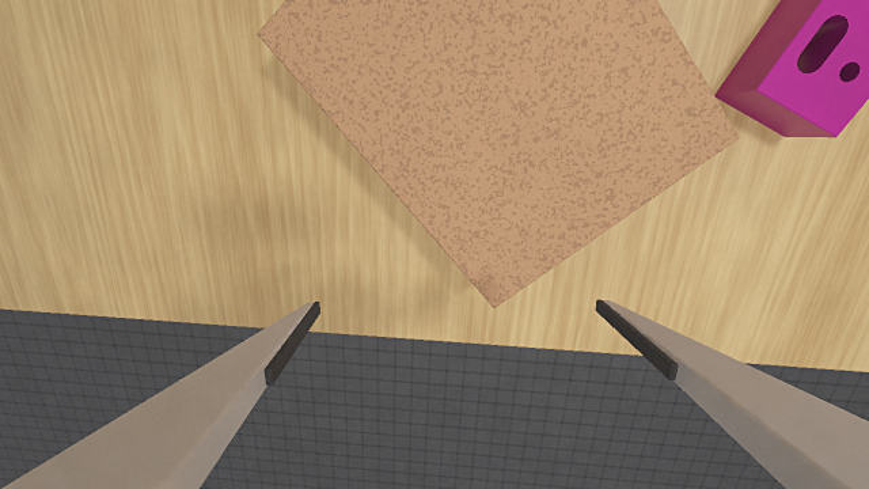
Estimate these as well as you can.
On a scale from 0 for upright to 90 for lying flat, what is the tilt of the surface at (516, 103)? Around 90 deg.
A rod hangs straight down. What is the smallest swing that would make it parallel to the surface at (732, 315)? Around 90 deg.
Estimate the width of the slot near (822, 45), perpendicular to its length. Around 0.5 inches.
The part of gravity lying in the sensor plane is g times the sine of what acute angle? Around 18 deg.
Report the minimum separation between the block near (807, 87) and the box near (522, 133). Around 1.1 inches.
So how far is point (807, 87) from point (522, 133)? Around 5.6 inches.
